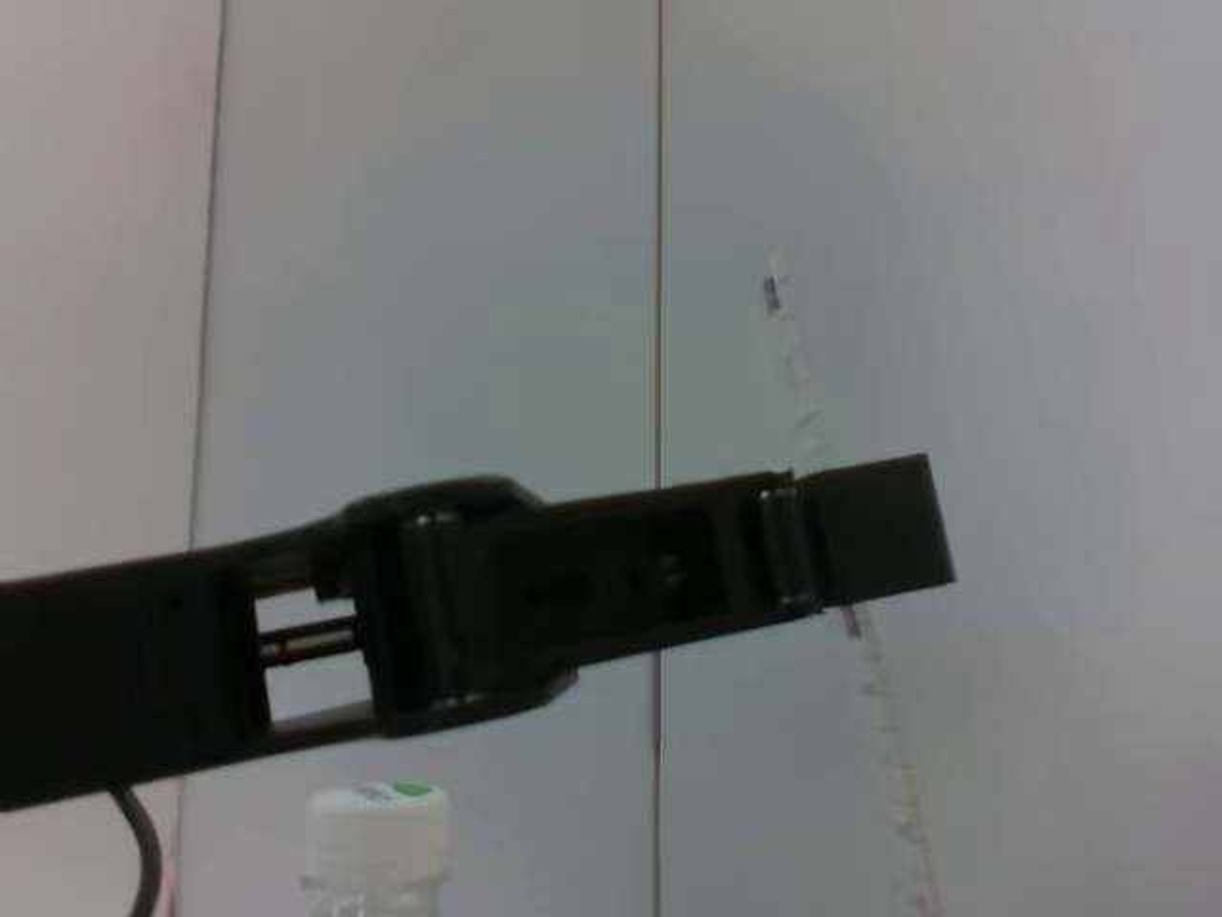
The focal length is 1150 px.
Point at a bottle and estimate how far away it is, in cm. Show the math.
Position in the image: (375, 835)
Edges: (306, 850), (449, 850)
Apparent size = 449 - 306 = 143 px
Real size ~ 3.1 cm
Depth = focal length * real size / apparent size = 1150 * 3.1 / 143 = 24.9 cm
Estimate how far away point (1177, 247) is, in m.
0.43
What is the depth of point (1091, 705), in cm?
42.7
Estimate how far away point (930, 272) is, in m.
0.48
